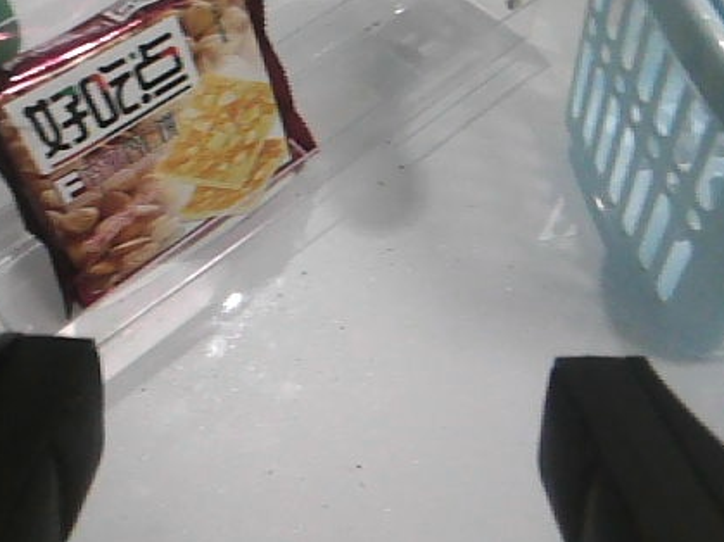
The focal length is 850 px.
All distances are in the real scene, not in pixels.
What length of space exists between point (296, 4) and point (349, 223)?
0.591 feet

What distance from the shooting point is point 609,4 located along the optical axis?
0.374m

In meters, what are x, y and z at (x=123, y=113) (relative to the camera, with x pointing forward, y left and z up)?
(0.356, 0.102, 0.068)

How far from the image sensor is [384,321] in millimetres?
418

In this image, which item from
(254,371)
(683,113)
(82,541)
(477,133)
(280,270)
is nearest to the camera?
(683,113)

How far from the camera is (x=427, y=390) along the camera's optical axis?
1.308ft

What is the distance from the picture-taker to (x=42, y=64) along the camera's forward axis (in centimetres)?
33.3

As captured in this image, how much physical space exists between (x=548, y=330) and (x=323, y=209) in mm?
132

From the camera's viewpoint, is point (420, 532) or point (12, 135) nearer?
point (12, 135)

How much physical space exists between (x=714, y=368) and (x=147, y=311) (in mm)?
271

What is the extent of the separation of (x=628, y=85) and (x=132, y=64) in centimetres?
21.4

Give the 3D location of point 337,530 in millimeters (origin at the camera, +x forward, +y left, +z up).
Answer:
(365, 10, -108)

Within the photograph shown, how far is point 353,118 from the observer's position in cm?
49.0

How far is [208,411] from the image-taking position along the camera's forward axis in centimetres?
39.2

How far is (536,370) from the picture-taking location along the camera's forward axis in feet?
1.329

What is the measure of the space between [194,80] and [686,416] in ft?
1.031

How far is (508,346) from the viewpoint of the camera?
1.350 ft

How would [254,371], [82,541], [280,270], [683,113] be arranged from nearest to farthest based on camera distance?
[683,113] < [82,541] < [254,371] < [280,270]

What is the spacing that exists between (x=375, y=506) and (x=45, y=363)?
0.286 metres

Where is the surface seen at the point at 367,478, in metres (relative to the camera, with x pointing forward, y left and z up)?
(0.377, -0.002, -0.090)

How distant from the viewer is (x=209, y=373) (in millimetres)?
402

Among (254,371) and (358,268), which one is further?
(358,268)
